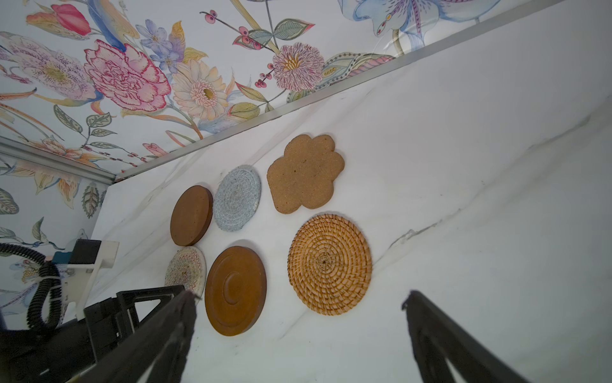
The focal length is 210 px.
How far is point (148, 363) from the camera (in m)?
0.068
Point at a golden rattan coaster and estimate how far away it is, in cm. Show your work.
Position in the image: (330, 259)
Edge pixels: (289, 252), (370, 277)
Apparent size = sqrt((370 - 289)^2 + (277 - 252)^2) = 85 px
True size: about 10.4 cm
Depth = focal length * true size / apparent size = 210 * 10.4 / 85 = 25.7 cm
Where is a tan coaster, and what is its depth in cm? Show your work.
Position in the image: (302, 173)
Edge pixels: (297, 135), (314, 208)
Apparent size = sqrt((314 - 297)^2 + (208 - 135)^2) = 75 px
True size: about 11.5 cm
Depth = focal length * true size / apparent size = 210 * 11.5 / 75 = 32.2 cm
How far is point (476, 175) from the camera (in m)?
0.220
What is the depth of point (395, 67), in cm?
32.3
